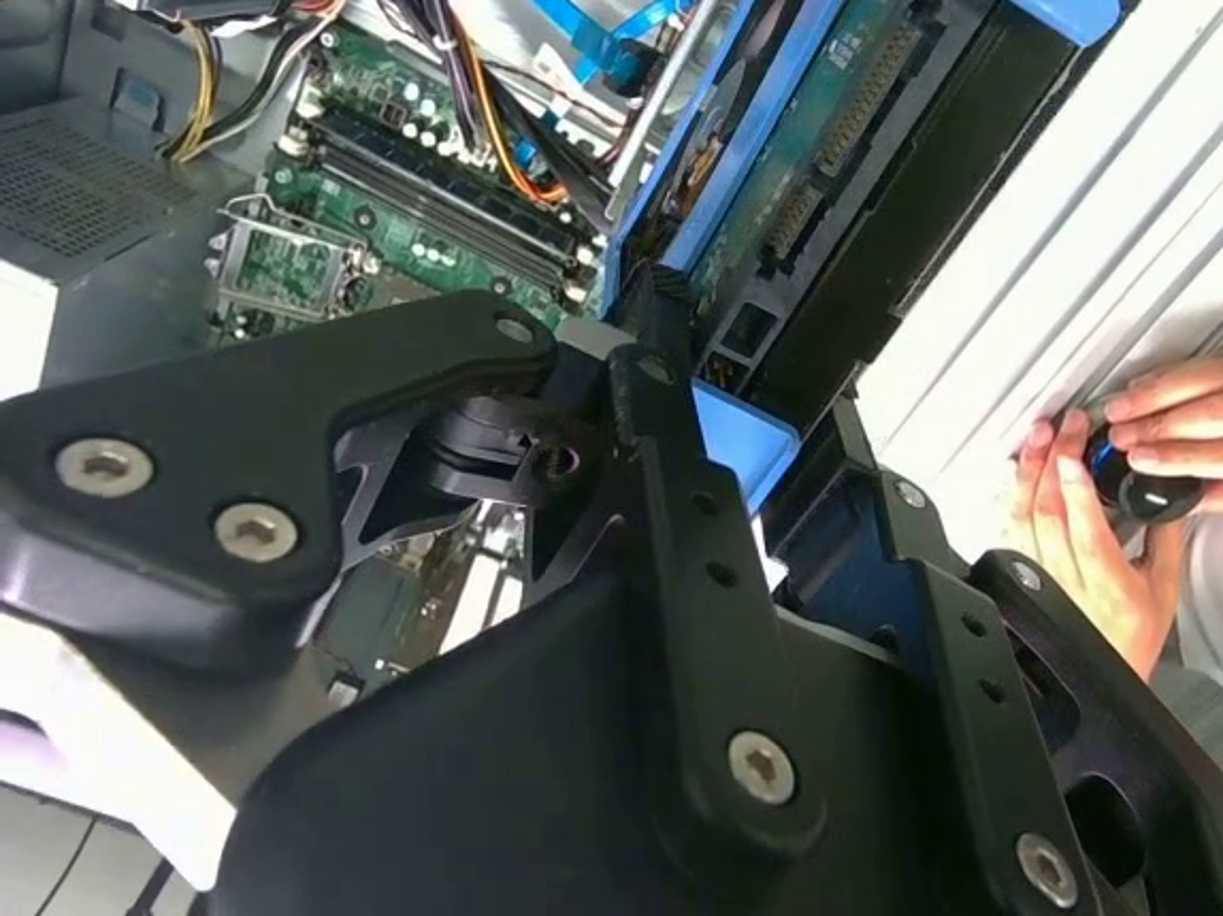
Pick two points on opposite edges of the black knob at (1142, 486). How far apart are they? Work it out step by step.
Real size: about 6.1 cm
Edges: (1086, 453), (1187, 513)
Size in the image = sqrt((1187 - 1086)^2 + (513 - 453)^2) = 117 px
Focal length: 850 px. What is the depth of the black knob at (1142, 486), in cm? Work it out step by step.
Distance from the camera = focal length * real size / size in the image = 850 * 6.1 / 117 = 44.3 cm
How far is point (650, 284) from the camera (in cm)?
14.5
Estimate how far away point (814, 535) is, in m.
0.130
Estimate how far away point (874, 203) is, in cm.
12.0
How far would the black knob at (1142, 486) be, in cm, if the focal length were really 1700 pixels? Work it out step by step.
Distance from the camera = focal length * real size / size in the image = 1700 * 6.1 / 117 = 88.6 cm
